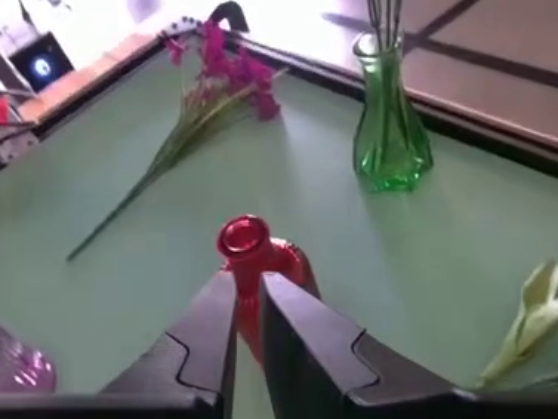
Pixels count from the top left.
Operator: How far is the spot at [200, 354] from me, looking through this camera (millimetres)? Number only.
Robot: 66
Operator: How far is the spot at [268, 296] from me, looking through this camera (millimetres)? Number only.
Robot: 93
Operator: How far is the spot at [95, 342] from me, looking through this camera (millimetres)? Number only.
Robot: 394
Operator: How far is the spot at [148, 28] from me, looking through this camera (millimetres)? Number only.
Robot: 775
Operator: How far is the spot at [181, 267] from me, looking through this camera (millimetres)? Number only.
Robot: 427
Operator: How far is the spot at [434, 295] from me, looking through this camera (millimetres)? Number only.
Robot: 354
